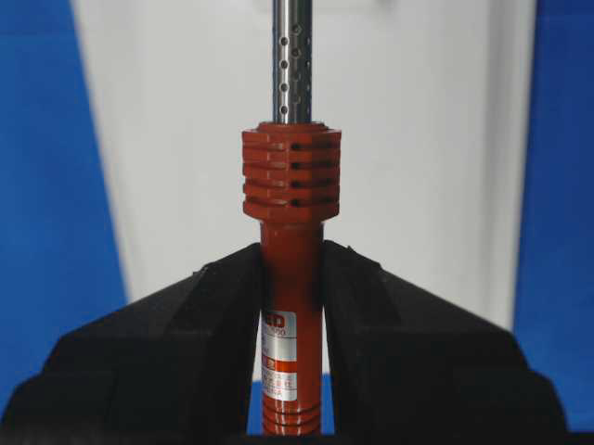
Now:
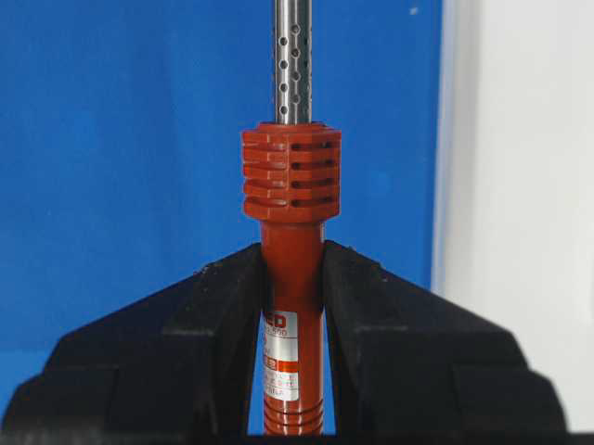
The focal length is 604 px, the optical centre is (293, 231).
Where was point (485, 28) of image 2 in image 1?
out of view
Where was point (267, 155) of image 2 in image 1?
moved
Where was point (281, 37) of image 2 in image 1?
moved
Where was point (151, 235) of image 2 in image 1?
out of view
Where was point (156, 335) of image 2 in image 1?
on the gripper
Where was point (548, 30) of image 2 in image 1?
out of view
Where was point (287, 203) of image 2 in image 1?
moved
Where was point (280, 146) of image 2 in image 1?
moved
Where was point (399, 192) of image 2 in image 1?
out of view
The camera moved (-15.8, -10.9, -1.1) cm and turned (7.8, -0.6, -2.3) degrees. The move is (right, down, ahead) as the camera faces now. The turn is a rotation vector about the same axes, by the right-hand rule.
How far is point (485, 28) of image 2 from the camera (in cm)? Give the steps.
Same point in image 1: out of view, so can't triangulate
Depth ~ 27.6 cm
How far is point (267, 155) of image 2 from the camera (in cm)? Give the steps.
Same point in image 1: it moved, so can't triangulate
Depth ~ 14.4 cm
